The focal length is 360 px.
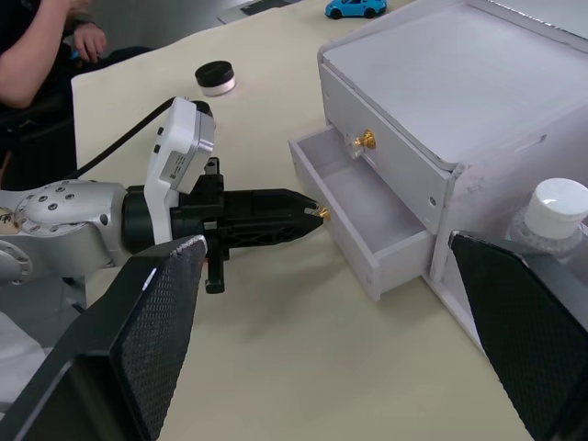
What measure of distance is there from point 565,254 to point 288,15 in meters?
0.653

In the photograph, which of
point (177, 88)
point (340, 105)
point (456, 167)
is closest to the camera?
point (456, 167)

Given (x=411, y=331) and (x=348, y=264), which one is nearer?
(x=411, y=331)

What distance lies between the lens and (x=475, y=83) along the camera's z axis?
220 millimetres

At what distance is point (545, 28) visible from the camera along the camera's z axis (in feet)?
0.770

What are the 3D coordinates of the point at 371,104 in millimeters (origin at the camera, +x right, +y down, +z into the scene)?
(50, -71, 228)

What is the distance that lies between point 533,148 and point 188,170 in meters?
0.187

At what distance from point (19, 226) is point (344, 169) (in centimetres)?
24.8

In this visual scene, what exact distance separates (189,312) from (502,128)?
0.602ft

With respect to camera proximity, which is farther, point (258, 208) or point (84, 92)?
point (84, 92)

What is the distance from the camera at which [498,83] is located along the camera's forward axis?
0.216 meters

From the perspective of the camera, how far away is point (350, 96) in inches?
9.72

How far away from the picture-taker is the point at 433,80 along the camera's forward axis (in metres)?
0.230

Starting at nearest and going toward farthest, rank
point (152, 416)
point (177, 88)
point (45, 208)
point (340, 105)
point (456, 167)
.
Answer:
1. point (152, 416)
2. point (456, 167)
3. point (45, 208)
4. point (340, 105)
5. point (177, 88)

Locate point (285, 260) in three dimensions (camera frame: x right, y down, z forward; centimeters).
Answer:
(-0.6, 3.6, 29.9)

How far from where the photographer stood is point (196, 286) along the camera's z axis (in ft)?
0.312

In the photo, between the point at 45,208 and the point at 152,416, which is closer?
the point at 152,416

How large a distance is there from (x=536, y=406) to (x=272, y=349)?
20.0 centimetres

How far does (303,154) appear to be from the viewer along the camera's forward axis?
0.294 m

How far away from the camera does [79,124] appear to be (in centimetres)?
50.1

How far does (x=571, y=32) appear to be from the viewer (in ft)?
0.726

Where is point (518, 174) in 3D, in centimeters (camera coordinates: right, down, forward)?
(12.4, -2.3, 19.6)

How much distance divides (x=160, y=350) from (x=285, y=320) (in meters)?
0.201
